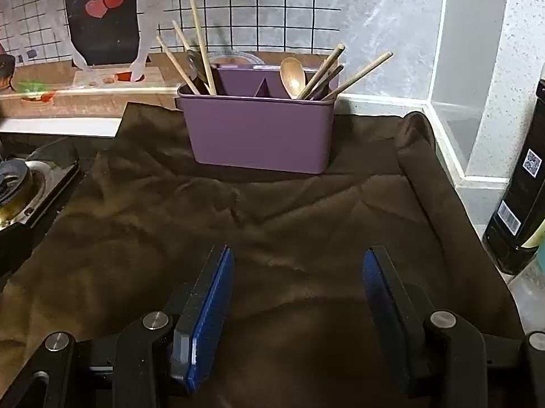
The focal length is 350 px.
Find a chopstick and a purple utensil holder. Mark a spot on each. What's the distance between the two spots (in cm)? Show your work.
Chopstick: at (198, 91), depth: about 42.4 cm
Purple utensil holder: at (251, 126), depth: about 40.4 cm
Offset in the image plane: about 8.8 cm
Depth offset = 42.4 - 40.4 = 2.0 cm
Straight-line distance = sqrt(offset in the image plane^2 + depth offset^2) = sqrt(8.8^2 + 2.0^2) = 9.0 cm
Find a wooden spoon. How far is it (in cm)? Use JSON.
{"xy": [292, 73], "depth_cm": 42.4}
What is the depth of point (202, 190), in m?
0.396
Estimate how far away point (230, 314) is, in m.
0.268
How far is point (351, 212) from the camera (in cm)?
37.3
